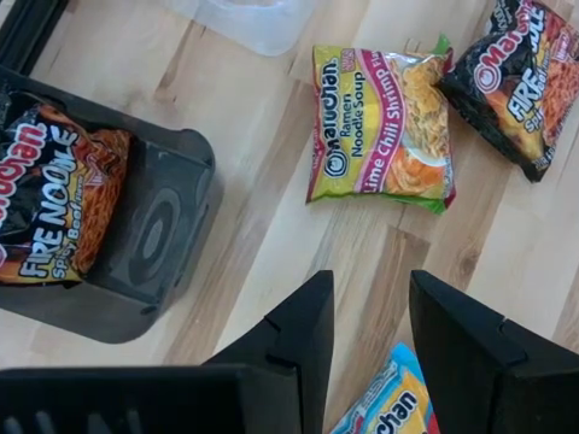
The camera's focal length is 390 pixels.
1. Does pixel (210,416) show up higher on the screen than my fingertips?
No.
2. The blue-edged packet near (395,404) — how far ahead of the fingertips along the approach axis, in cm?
Looks like 12.7 centimetres.
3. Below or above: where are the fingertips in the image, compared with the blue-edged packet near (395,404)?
The fingertips appear above the blue-edged packet near (395,404) in the image.
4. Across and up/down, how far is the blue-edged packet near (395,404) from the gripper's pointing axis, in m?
It's 0.034 metres right and 0.170 metres down in the gripper's frame.
